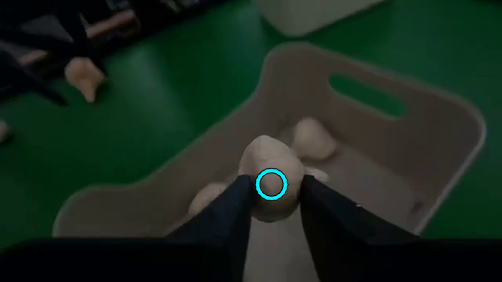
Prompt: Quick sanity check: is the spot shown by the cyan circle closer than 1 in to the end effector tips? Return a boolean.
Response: true

